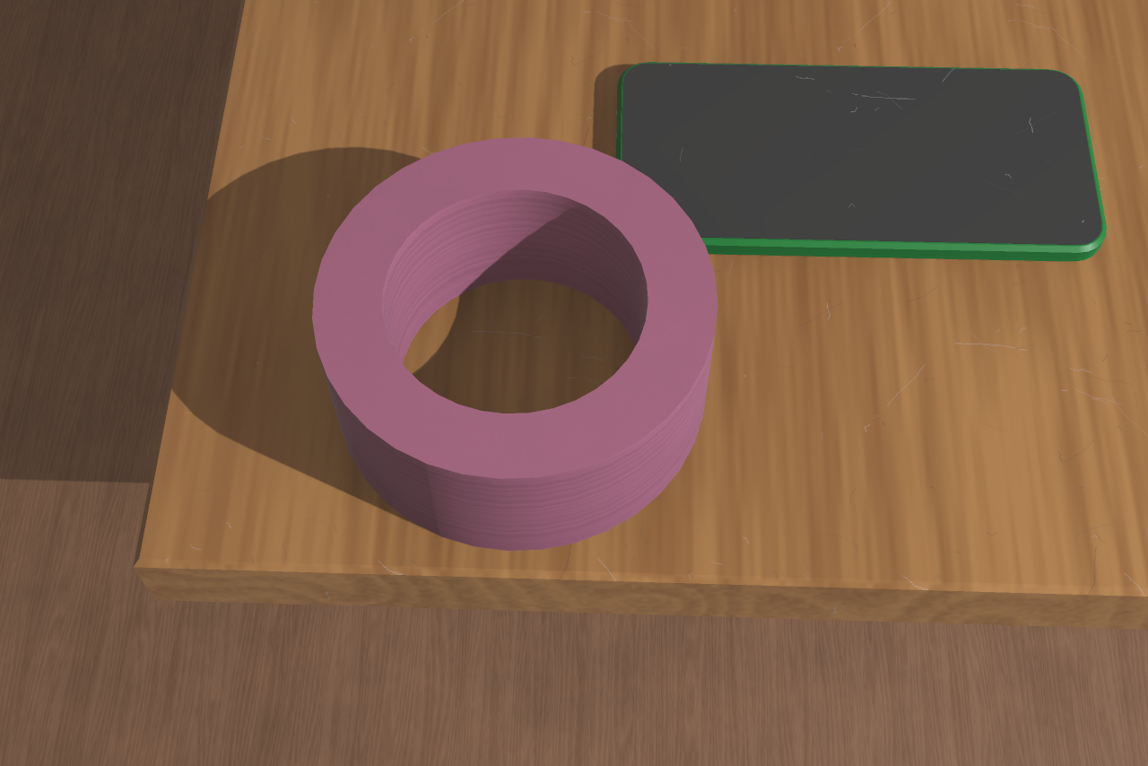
Of the spot at 1035,499 and the spot at 668,657, the camera is closer to the spot at 1035,499.
The distance between the lens and the phone @ 868,159 is 50.6 cm.
From the viewpoint of this photo, the spot at 60,252 is 136.0 cm away.
The spot at 902,569 sits 44.2 cm from the camera.
Comparing the spot at 510,752 with the spot at 391,307, the nearer to the camera is the spot at 391,307.
In camera coordinates, the spot at 390,422 has a depth of 41.3 cm.
